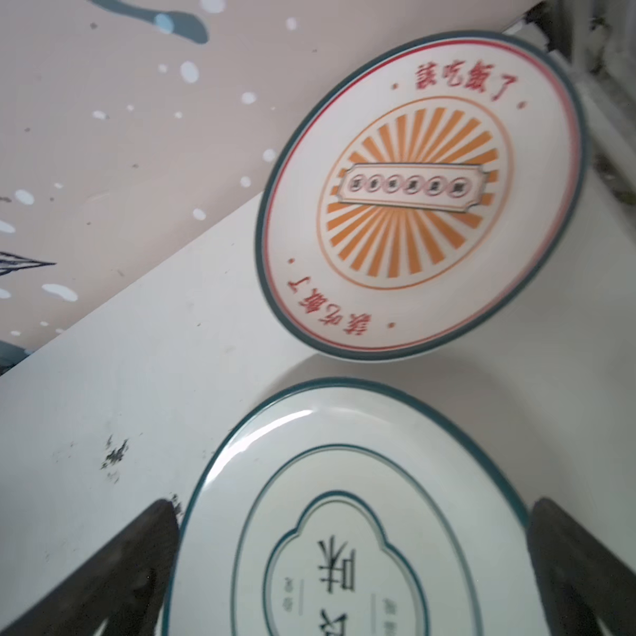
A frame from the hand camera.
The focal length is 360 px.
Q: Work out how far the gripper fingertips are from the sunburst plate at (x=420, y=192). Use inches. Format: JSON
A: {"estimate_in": 6.0}
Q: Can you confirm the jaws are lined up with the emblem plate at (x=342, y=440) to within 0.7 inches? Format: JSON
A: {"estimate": false}
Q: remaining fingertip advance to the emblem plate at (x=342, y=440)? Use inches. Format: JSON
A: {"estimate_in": 2.5}
